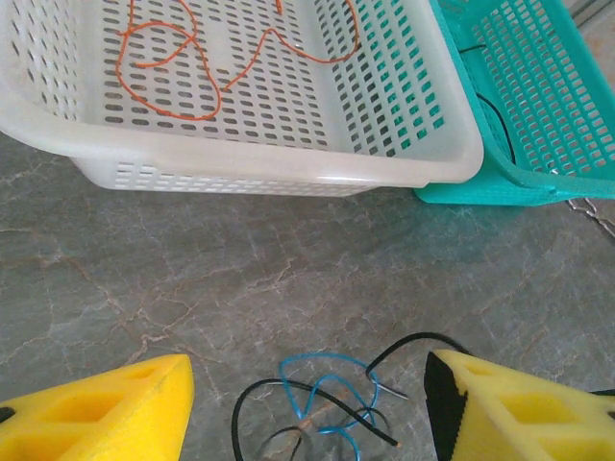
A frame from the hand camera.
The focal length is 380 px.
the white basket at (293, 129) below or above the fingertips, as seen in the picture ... Above.
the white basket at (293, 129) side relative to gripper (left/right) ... Left.
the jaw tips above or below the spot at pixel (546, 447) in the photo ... Above.
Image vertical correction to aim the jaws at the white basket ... Up.
